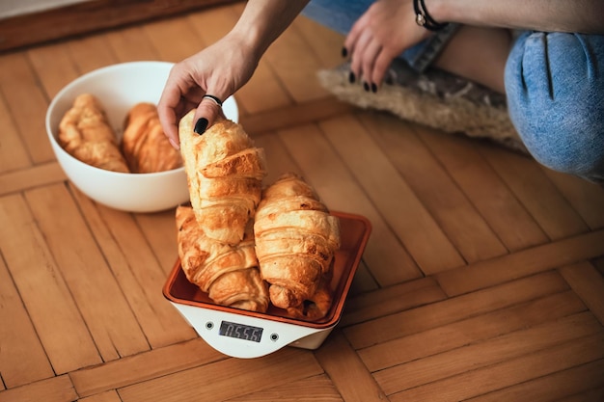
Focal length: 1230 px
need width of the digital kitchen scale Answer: 0.6 feet.
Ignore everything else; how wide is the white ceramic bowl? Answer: 0.7 feet.
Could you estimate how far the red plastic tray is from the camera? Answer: 4.3 feet.
